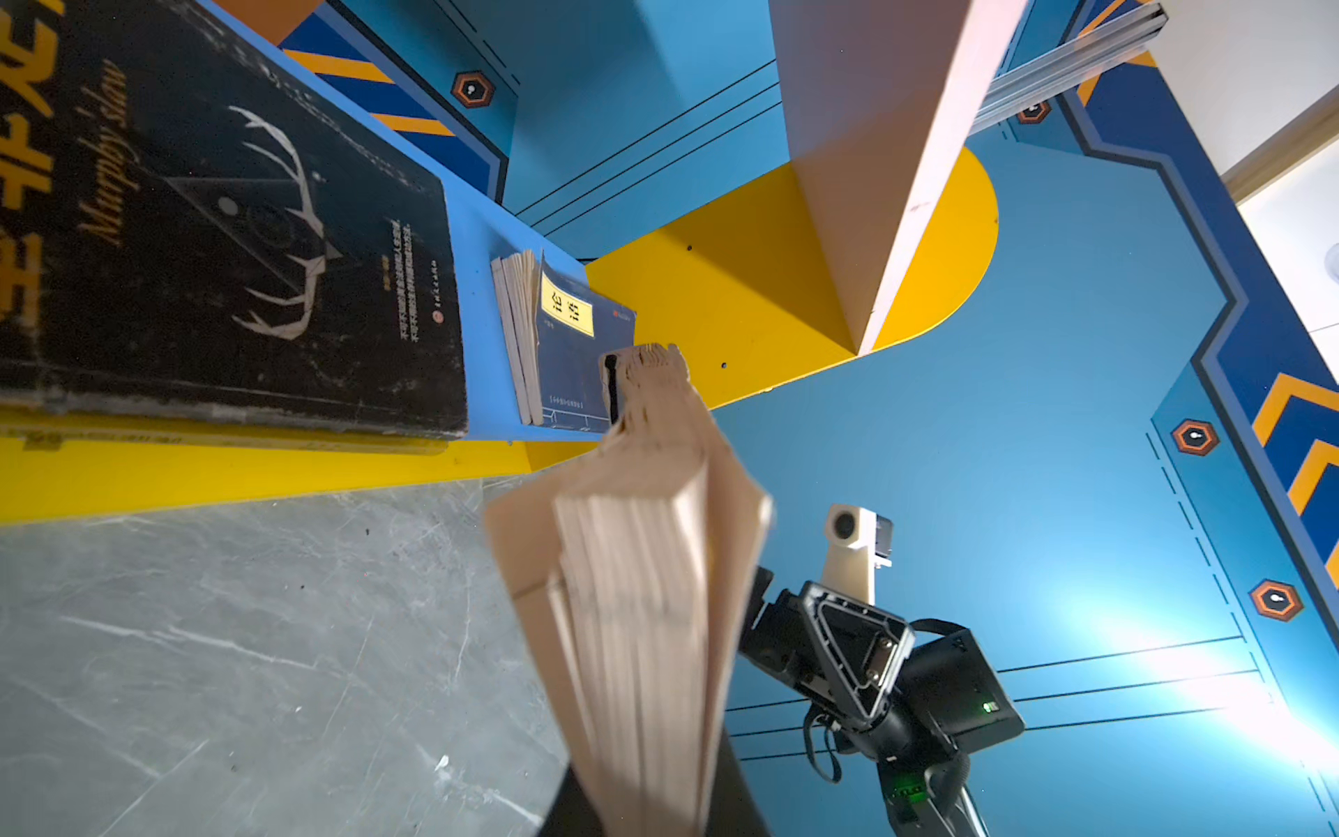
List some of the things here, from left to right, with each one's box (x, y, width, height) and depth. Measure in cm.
1. black book: [0, 0, 467, 439], 15.9 cm
2. black book: [492, 250, 143, 182], 39.8 cm

